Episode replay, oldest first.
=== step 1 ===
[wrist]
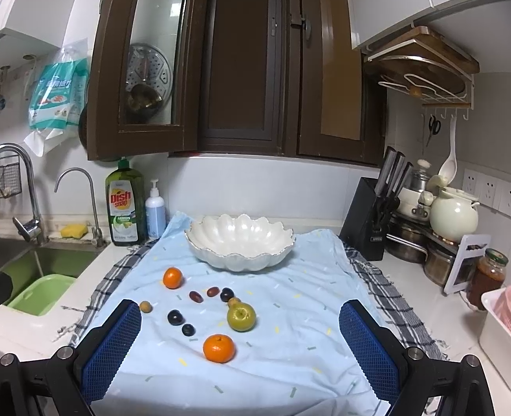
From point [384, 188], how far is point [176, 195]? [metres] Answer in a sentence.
That's roughly 0.62 m.
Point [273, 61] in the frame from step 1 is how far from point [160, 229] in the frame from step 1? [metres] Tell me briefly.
Estimated: 0.72 m.
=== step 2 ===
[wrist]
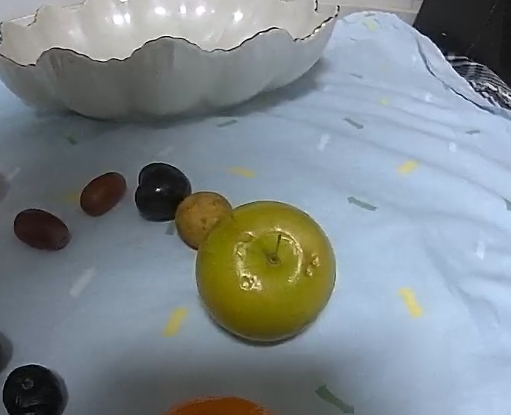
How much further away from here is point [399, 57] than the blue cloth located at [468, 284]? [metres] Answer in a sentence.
Point [399, 57] is 0.28 m farther back.
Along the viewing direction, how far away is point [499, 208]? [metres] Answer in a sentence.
The camera is 0.24 m from point [499, 208].
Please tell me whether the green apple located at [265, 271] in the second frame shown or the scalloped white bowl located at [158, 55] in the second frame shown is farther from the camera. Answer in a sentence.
That's the scalloped white bowl.
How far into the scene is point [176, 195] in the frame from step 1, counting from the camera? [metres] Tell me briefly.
Somewhere near 0.74 m.
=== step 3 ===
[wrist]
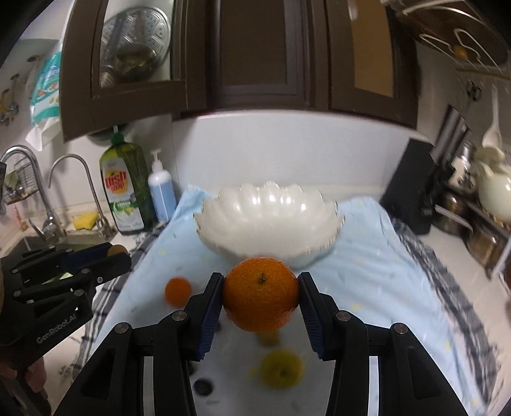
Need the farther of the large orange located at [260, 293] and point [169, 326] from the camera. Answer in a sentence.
It would be the large orange located at [260, 293].
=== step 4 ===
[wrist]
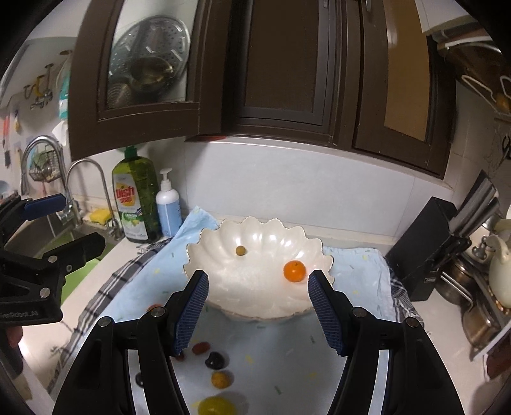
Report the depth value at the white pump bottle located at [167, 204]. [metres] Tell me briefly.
Somewhere near 0.44 m.
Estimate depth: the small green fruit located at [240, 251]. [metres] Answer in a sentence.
I'd estimate 0.45 m.
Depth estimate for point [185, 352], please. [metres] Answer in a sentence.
I'd say 0.24 m.
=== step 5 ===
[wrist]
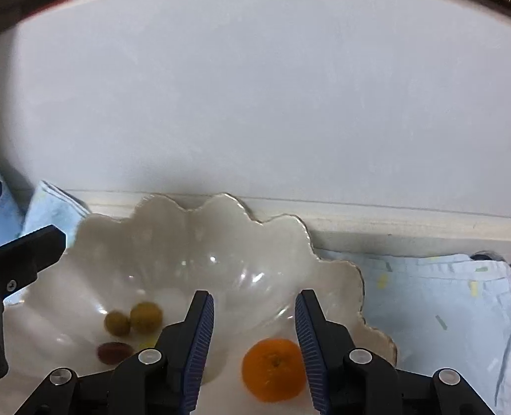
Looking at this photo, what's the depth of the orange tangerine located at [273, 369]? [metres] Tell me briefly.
0.18 m or so.
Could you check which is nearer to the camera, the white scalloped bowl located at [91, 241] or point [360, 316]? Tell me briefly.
Should be point [360, 316].
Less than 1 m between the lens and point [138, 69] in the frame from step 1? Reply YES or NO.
YES.
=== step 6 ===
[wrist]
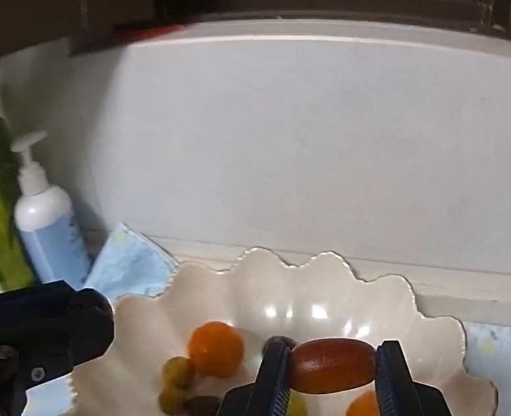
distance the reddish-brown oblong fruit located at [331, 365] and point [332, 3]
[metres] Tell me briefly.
About 0.35 m.
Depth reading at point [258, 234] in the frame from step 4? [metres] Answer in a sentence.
The depth is 0.48 m.
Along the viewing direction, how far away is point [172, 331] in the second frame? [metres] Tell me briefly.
0.16 m or so.
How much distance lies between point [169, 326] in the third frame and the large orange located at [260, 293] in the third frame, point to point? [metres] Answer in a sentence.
That's roughly 0.05 m.
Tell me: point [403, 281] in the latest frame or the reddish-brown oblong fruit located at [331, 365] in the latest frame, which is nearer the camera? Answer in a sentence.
That would be the reddish-brown oblong fruit located at [331, 365] in the latest frame.
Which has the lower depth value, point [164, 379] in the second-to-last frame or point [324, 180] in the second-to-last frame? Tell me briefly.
Point [164, 379] in the second-to-last frame, I think.
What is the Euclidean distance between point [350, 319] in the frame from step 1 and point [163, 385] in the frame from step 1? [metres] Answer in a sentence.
I'd say 0.28 m.
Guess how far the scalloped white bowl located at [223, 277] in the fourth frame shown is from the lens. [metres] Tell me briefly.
Approximately 0.39 m.
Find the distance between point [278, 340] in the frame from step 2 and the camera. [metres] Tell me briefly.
Maybe 0.15 m.
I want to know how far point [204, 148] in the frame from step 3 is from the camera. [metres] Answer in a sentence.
The camera is 0.48 m from point [204, 148] in the frame from step 3.
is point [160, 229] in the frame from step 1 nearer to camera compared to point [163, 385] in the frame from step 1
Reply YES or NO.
NO.
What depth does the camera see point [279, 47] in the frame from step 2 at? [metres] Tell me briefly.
Looks like 0.27 m.
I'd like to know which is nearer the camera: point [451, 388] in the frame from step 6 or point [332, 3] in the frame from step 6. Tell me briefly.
Looks like point [451, 388] in the frame from step 6.
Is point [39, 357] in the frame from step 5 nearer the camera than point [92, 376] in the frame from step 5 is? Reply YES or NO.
NO.
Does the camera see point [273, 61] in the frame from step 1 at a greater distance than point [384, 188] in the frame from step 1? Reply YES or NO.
YES.
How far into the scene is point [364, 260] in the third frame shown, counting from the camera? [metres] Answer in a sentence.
It's roughly 0.34 m from the lens.
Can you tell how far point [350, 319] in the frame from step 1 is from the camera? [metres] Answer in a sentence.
It's about 0.09 m away.
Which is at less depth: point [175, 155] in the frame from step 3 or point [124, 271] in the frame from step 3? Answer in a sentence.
It looks like point [124, 271] in the frame from step 3 is nearer.
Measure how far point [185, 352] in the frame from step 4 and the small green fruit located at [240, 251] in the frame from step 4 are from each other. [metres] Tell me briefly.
~0.26 m
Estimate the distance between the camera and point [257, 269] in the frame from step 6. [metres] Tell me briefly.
0.35 m, roughly.
